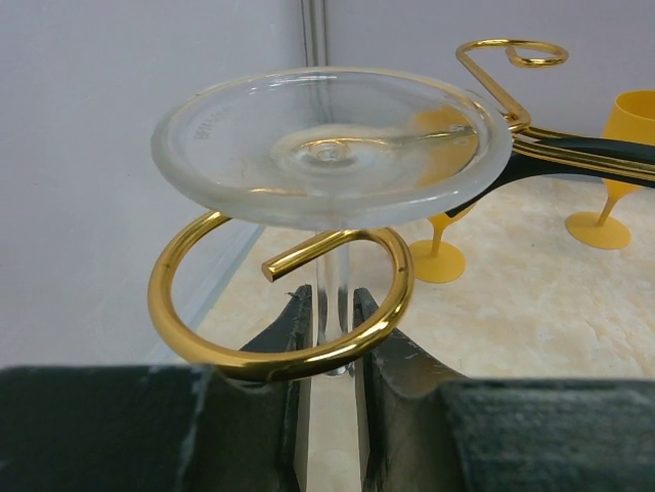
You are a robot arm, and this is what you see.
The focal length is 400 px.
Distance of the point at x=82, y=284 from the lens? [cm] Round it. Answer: ~32cm
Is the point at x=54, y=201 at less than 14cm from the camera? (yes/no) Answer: No
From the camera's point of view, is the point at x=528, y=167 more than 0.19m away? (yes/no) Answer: No
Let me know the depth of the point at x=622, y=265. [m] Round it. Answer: ~0.46m
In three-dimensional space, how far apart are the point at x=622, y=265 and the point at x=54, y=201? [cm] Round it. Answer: ~57cm
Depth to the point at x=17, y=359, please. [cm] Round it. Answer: ~28cm
